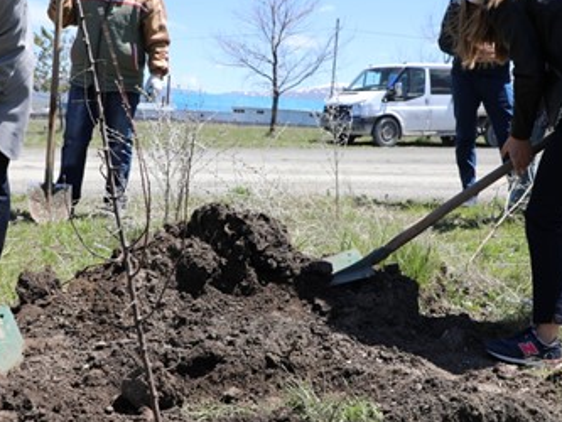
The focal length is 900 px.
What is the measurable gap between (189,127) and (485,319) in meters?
1.67

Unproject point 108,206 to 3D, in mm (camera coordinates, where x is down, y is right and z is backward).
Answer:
(-26, -1039, -5434)

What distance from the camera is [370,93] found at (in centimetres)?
1961

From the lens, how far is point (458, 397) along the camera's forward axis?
2967mm

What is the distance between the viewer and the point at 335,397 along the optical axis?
300 centimetres

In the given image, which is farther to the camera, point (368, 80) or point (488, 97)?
point (368, 80)

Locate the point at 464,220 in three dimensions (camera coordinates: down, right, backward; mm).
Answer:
(61, 1237, -6108)

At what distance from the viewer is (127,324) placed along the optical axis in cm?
352

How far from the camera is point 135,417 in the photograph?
284 cm

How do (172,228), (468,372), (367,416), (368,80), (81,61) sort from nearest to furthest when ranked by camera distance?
(367,416), (468,372), (172,228), (81,61), (368,80)

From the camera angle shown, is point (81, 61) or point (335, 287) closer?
point (335, 287)

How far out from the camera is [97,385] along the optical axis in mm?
3064

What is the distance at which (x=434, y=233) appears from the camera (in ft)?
18.2

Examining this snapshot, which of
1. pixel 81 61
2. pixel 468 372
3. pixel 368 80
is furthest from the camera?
pixel 368 80

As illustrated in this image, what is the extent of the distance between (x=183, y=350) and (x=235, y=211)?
99cm

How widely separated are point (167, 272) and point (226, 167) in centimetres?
744

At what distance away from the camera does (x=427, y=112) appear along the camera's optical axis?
1949cm

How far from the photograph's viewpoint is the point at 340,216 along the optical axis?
538cm

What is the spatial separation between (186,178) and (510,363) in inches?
72.1

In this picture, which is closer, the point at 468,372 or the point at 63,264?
the point at 468,372

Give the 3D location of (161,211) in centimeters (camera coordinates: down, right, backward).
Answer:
(0, -71, -531)

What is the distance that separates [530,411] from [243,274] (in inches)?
54.8

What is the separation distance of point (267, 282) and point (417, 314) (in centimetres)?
66
